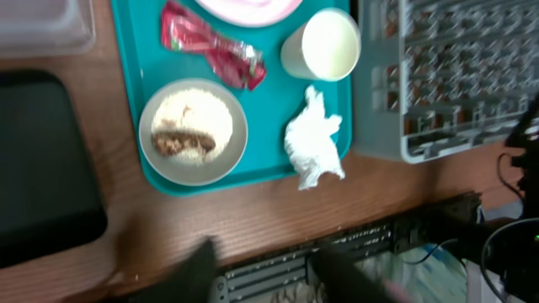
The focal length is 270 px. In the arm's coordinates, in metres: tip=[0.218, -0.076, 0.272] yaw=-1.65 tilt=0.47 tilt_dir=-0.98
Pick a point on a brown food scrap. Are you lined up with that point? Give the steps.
Brown food scrap: pixel (171, 141)
Going straight down, the gripper lands at: (190, 147)
Offset right in the image ~ -0.022 m
Offset up in the image ~ 0.006 m
Image right, in the arm's axes = (cos(yaw), sin(yaw)) = (cos(-1.65), sin(-1.65)) = (-0.079, -0.997)
Image up, in the arm's axes = (-sin(yaw), cos(yaw)) = (0.997, -0.079)
Move = offset right * image right + offset up * image up = -0.022 * (-0.079, -0.997) + 0.006 * (0.997, -0.079) = (0.008, 0.021) m
Target = tip + move = (0.218, -0.076) + (0.008, 0.021) = (0.226, -0.055) m
Length of the move = sqrt(0.008**2 + 0.021**2) = 0.022 m
Lined up (within 0.02 m)? 0.022 >= 0.02, so no
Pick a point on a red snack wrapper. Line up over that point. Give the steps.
Red snack wrapper: pixel (188, 34)
Going straight down, the gripper lands at: (190, 147)
Offset right in the image ~ 0.003 m
Offset up in the image ~ 0.129 m
Image right, in the arm's axes = (cos(yaw), sin(yaw)) = (cos(-1.65), sin(-1.65)) = (-0.079, -0.997)
Image up, in the arm's axes = (-sin(yaw), cos(yaw)) = (0.997, -0.079)
Move = offset right * image right + offset up * image up = 0.003 * (-0.079, -0.997) + 0.129 * (0.997, -0.079) = (0.128, -0.013) m
Target = tip + move = (0.218, -0.076) + (0.128, -0.013) = (0.346, -0.089) m
Length of the move = sqrt(0.128**2 + (-0.013)**2) = 0.129 m
Lined up already (within 0.02 m)? 0.129 >= 0.02, so no
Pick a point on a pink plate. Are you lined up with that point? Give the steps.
Pink plate: pixel (246, 13)
Going straight down, the gripper lands at: (190, 147)
Offset right in the image ~ 0.073 m
Offset up in the image ~ 0.162 m
Image right, in the arm's axes = (cos(yaw), sin(yaw)) = (cos(-1.65), sin(-1.65)) = (-0.079, -0.997)
Image up, in the arm's axes = (-sin(yaw), cos(yaw)) = (0.997, -0.079)
Move = offset right * image right + offset up * image up = 0.073 * (-0.079, -0.997) + 0.162 * (0.997, -0.079) = (0.156, -0.086) m
Target = tip + move = (0.218, -0.076) + (0.156, -0.086) = (0.374, -0.162) m
Length of the move = sqrt(0.156**2 + (-0.086)**2) = 0.178 m
Lined up (within 0.02 m)? 0.178 >= 0.02, so no
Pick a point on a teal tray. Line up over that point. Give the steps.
Teal tray: pixel (156, 66)
Going straight down, the gripper lands at: (190, 147)
Offset right in the image ~ -0.034 m
Offset up in the image ~ 0.094 m
Image right, in the arm's axes = (cos(yaw), sin(yaw)) = (cos(-1.65), sin(-1.65)) = (-0.079, -0.997)
Image up, in the arm's axes = (-sin(yaw), cos(yaw)) = (0.997, -0.079)
Move = offset right * image right + offset up * image up = -0.034 * (-0.079, -0.997) + 0.094 * (0.997, -0.079) = (0.096, 0.026) m
Target = tip + move = (0.218, -0.076) + (0.096, 0.026) = (0.314, -0.050) m
Length of the move = sqrt(0.096**2 + 0.026**2) = 0.099 m
Lined up already (within 0.02 m)? 0.099 >= 0.02, so no
